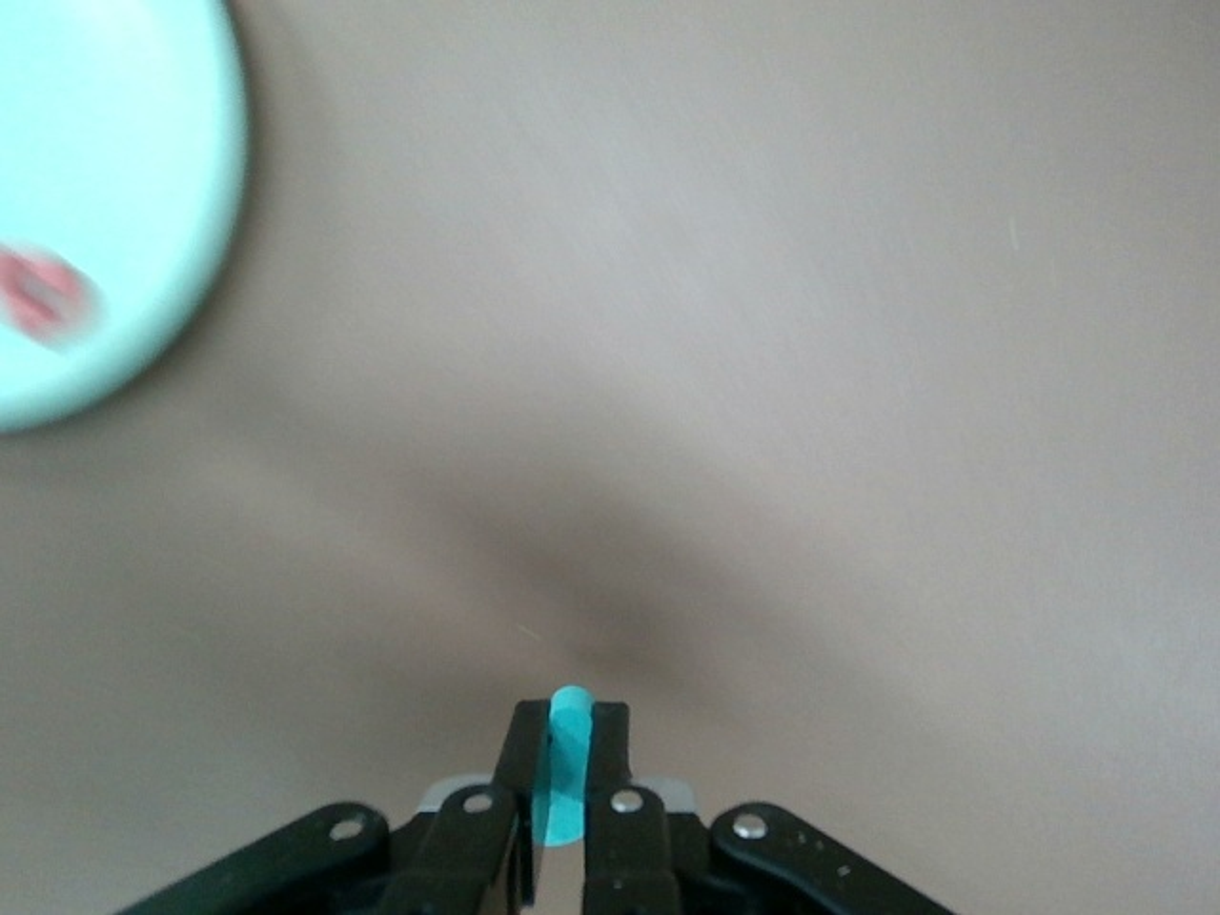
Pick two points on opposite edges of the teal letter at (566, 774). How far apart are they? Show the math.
Real size ≈ 3.3 cm
Opposite edges: (561, 842), (573, 686)
Size in the image = √((573 − 561)² + (842 − 686)²) = 156 px
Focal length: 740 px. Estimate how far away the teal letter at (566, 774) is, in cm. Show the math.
Distance from the camera = focal length × real size ÷ size in the image = 740 × 3.3 ÷ 156 = 15.7 cm
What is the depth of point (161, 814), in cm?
27.3
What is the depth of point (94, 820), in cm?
27.3
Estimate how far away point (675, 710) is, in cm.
26.5
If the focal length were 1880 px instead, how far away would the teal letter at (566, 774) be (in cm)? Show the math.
Distance from the camera = focal length × real size ÷ size in the image = 1880 × 3.3 ÷ 156 = 39.8 cm
